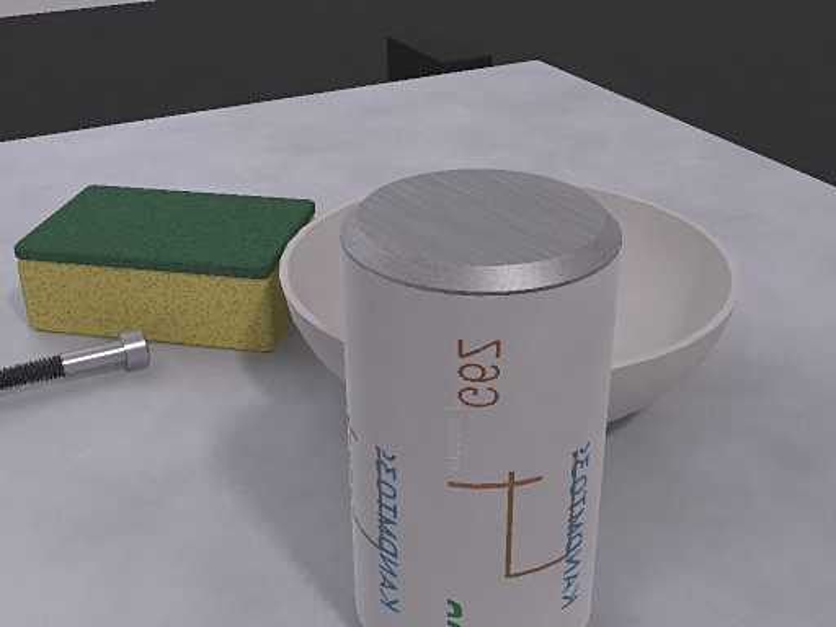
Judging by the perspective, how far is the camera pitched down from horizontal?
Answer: Approx. 28 degrees
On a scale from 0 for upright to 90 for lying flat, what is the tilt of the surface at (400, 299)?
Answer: Approx. 0 degrees
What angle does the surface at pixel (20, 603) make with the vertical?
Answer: Approx. 90 degrees
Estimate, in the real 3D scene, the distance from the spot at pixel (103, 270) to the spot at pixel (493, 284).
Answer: Approx. 25.2 cm
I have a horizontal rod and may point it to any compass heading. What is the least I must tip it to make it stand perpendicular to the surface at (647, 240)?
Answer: Approx. 24 degrees
